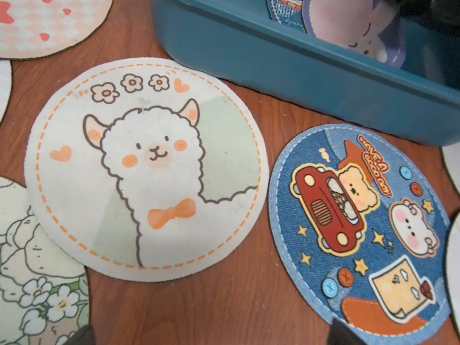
Please work out how wide the alpaca coaster at (147, 164) is. Tell me briefly.
=> Width-wise, the alpaca coaster at (147, 164) comes in at 17.4 cm.
